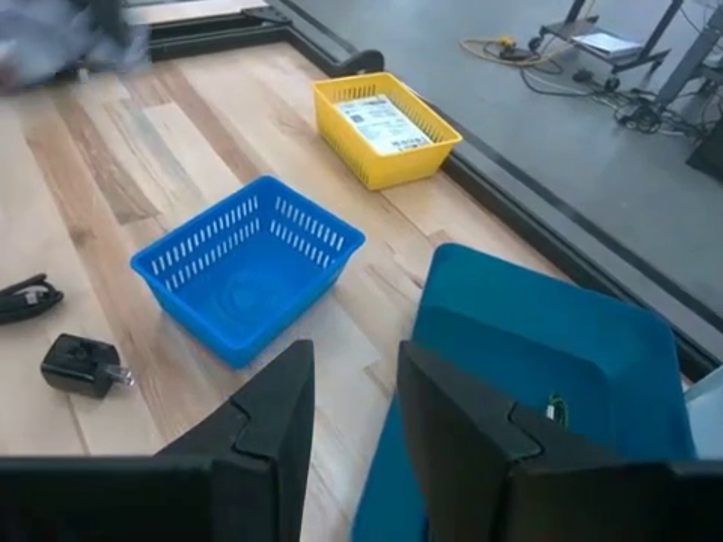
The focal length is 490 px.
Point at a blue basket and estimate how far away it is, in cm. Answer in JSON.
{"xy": [237, 271], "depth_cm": 43.3}
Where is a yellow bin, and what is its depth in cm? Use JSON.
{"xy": [384, 170], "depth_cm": 51.0}
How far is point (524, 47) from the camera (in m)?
3.063
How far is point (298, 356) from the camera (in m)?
0.096
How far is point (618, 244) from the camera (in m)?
1.910
